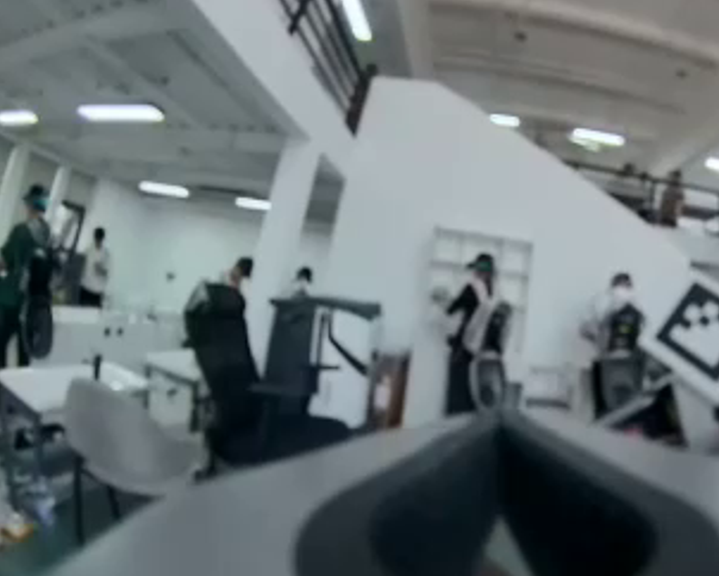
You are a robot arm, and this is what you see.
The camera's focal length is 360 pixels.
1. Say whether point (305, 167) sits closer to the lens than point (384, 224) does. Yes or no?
yes
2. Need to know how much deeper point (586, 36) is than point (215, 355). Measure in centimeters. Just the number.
261
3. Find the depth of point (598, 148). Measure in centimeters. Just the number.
687
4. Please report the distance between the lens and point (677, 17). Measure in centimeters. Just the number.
320
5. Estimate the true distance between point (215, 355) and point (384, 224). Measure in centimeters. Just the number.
235
